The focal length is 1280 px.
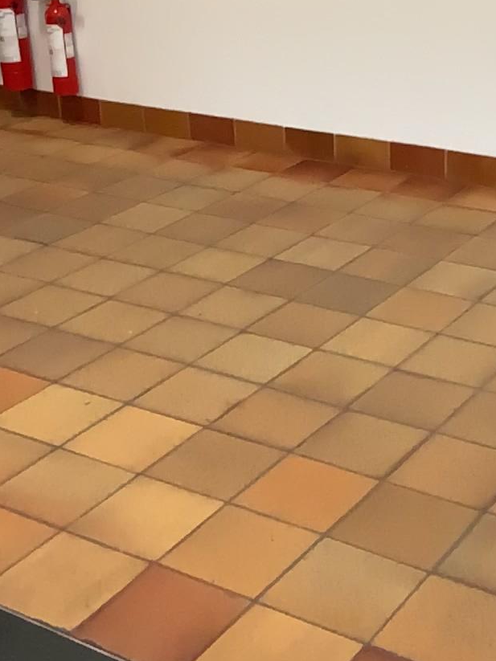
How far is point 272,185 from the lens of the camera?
15.6 ft

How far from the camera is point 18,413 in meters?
3.27

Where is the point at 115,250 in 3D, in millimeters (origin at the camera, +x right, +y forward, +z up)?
(-437, 4258, 264)

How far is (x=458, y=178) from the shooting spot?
4.72 meters

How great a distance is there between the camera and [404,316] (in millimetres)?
3691

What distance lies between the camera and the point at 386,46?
15.6 feet

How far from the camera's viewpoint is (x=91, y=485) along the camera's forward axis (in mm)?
2938

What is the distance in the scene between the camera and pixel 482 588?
2.50 m

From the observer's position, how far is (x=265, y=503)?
283 cm

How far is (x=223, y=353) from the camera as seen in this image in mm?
3542
